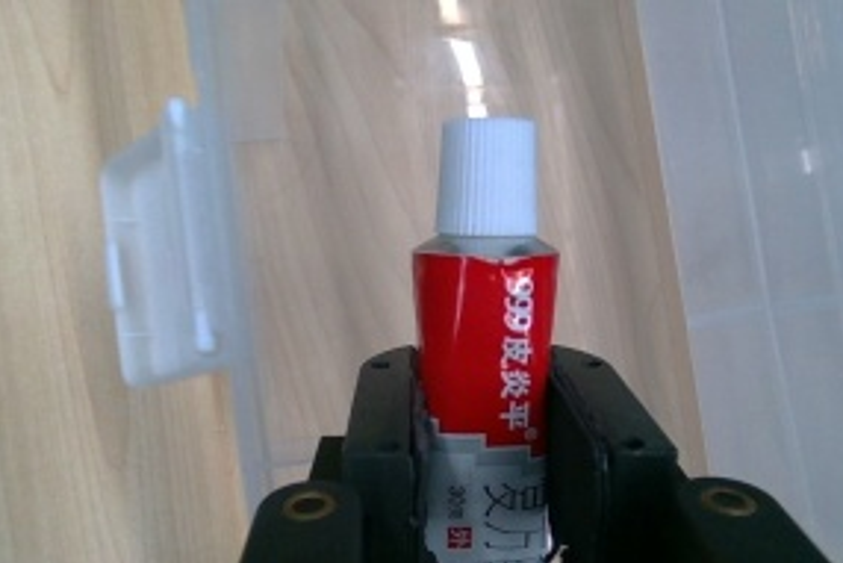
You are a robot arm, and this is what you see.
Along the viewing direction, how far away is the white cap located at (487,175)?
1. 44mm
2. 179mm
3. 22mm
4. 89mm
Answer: 4
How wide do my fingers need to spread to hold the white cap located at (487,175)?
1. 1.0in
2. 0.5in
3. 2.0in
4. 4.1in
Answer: 2
